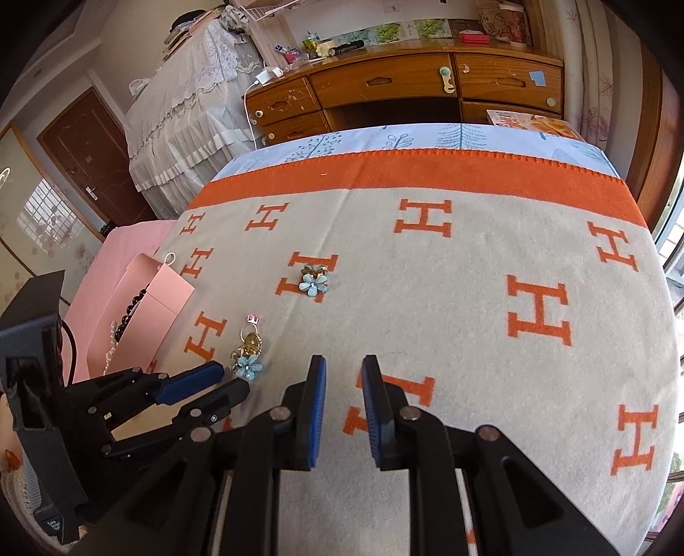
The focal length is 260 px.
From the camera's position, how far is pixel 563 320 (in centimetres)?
12.0

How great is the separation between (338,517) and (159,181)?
6.432 ft

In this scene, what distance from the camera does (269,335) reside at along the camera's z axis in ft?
0.620

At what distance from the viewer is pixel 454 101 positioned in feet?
1.950

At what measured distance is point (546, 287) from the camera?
0.135 metres

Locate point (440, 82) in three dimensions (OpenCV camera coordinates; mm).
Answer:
(289, -628, 543)

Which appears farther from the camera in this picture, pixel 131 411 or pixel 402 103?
pixel 402 103

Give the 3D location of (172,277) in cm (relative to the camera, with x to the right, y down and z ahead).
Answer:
(-17.7, -1.8, 23.1)

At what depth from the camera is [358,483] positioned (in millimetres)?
116

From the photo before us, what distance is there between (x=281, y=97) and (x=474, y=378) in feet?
3.530

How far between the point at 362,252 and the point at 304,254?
0.173 ft

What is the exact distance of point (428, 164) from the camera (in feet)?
0.773

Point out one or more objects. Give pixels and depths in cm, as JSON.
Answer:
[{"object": "dresser", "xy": [406, 90], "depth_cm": 61.3}]

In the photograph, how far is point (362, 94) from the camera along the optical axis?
0.687 metres

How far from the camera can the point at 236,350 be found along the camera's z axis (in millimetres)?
192

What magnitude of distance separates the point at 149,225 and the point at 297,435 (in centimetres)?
115.2

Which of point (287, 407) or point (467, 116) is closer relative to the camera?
point (287, 407)

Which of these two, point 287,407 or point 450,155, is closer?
point 287,407
